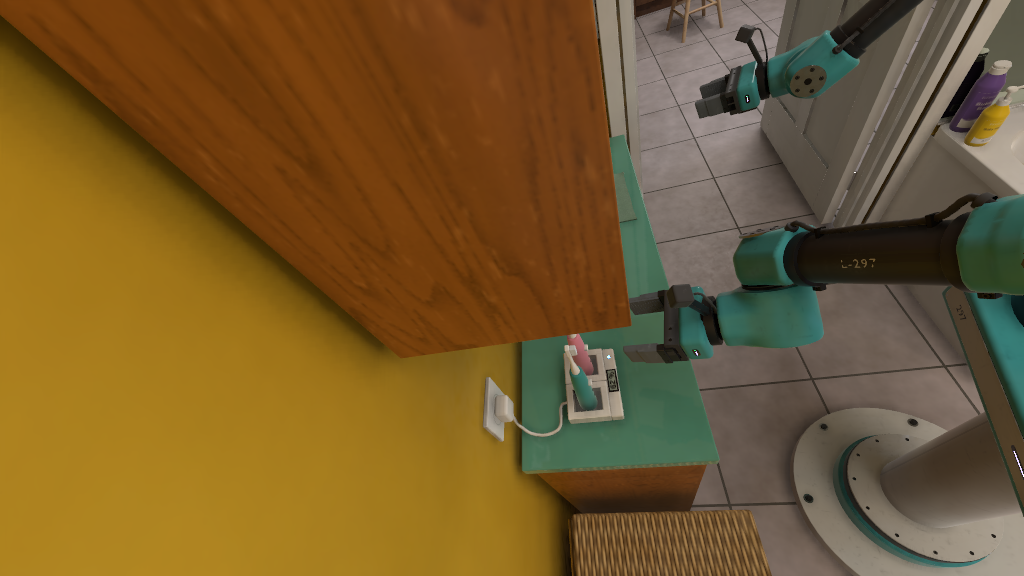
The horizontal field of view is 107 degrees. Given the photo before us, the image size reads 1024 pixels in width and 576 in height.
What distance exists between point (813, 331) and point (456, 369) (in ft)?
1.481

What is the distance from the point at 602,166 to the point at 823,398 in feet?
5.439

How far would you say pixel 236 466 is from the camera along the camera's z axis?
22.6 centimetres

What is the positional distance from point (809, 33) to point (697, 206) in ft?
2.731

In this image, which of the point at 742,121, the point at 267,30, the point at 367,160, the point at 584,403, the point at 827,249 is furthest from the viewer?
the point at 742,121

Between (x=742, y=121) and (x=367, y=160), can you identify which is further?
(x=742, y=121)

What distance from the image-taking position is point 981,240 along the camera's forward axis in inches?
10.44

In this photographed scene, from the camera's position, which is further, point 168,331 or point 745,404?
point 745,404

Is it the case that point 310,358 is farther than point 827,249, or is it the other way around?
point 827,249

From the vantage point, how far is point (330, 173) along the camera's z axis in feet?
0.677

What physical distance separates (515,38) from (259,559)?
313 millimetres

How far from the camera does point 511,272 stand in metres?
0.270

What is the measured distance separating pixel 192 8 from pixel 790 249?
516 millimetres

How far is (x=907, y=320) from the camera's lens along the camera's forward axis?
1.445m

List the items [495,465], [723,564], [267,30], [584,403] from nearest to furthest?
[267,30], [495,465], [584,403], [723,564]

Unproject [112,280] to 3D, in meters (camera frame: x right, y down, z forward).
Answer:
(-0.192, -0.004, 0.185)

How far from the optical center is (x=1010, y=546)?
3.339 feet

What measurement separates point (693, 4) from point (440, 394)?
14.222 feet

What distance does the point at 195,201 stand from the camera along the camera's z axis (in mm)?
230

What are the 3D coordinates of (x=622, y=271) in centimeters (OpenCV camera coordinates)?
(7.7, -1.2, 26.8)

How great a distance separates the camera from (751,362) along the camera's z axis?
1.523 meters

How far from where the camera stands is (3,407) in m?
0.146

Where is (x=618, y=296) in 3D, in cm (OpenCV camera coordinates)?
(8.1, 0.6, 29.1)
